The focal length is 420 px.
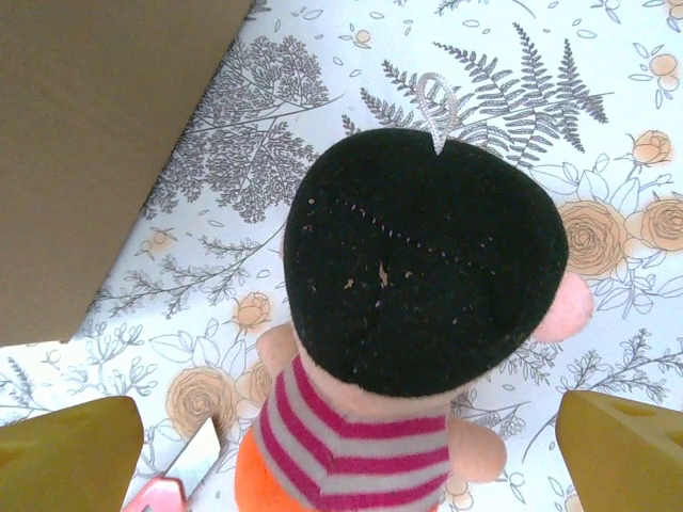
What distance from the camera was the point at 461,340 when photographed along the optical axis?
0.12m

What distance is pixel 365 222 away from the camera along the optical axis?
12.7cm

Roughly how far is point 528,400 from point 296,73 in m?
0.21

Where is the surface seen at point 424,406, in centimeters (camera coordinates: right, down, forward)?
(2.8, 5.3, 14.7)

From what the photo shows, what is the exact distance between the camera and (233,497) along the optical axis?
0.705ft

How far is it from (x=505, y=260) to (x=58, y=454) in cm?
11.4

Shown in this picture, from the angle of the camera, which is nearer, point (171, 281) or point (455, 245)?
point (455, 245)

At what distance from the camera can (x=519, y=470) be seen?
7.97 inches

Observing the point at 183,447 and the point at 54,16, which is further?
the point at 183,447

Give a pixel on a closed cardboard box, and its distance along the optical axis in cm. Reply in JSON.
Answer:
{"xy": [97, 140], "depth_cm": 17.7}

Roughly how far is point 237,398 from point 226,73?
0.18 metres

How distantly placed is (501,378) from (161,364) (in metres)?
0.18

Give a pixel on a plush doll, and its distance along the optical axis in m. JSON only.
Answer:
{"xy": [422, 268], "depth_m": 0.122}

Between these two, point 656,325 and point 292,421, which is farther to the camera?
point 656,325

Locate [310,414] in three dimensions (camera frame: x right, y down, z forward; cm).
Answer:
(-1.2, 5.7, 14.8)

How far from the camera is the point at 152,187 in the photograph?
0.742 feet

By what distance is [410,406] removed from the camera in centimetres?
14.4

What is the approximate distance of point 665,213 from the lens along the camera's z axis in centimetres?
20.7

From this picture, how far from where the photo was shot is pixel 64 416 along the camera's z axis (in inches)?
3.21
